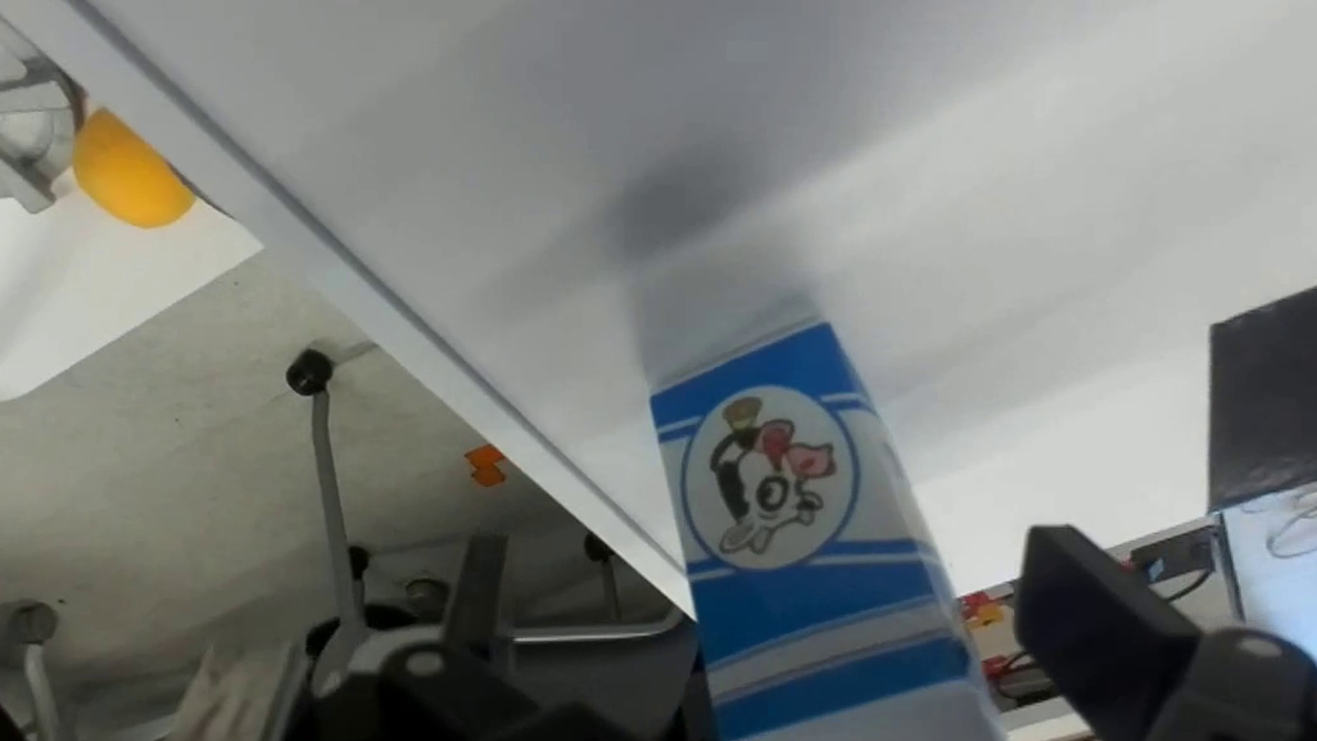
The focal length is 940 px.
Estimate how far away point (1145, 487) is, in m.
0.245
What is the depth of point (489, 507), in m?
1.588
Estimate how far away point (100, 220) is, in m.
0.587
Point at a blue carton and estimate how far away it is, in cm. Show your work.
Pixel: (840, 665)
Edge pixels: (699, 622), (928, 539)
Apparent size = √((928 - 699)² + (622 - 539)²) = 244 px
True size ≈ 4.1 cm
Distance from the camera = focal length × true size / apparent size = 940 × 4.1 / 244 = 15.8 cm
